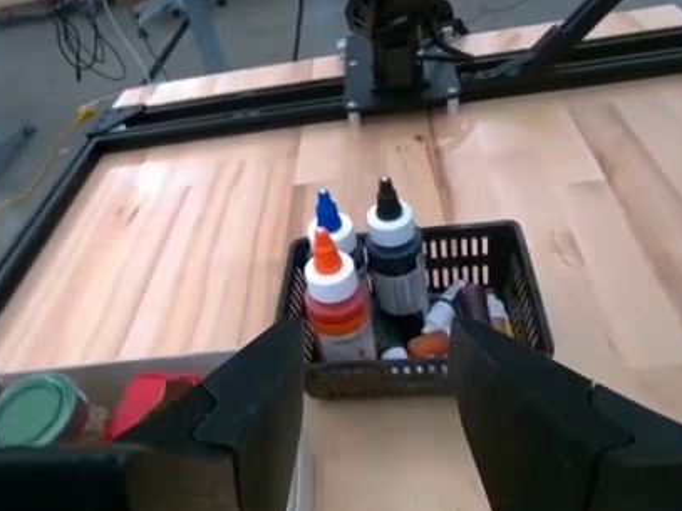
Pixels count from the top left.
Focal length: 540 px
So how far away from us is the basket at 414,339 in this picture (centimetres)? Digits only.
33.4
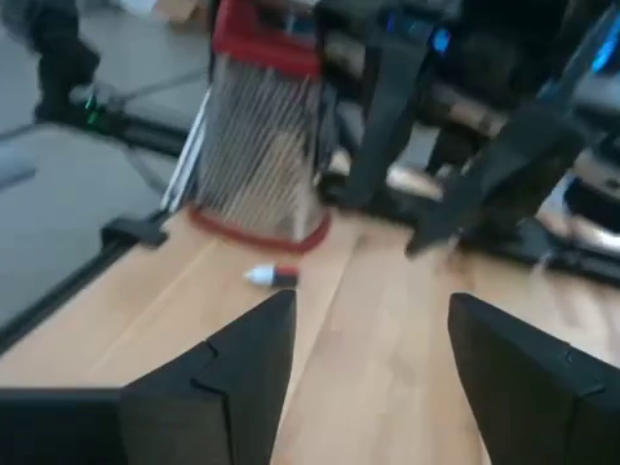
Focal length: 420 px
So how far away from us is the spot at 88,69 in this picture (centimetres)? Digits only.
57.4
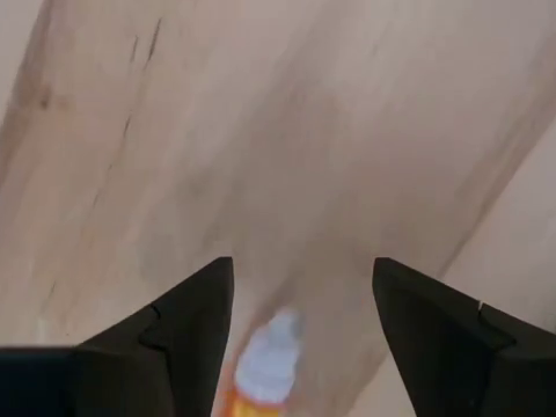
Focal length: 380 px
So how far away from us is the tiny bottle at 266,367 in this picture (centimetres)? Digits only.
12.7
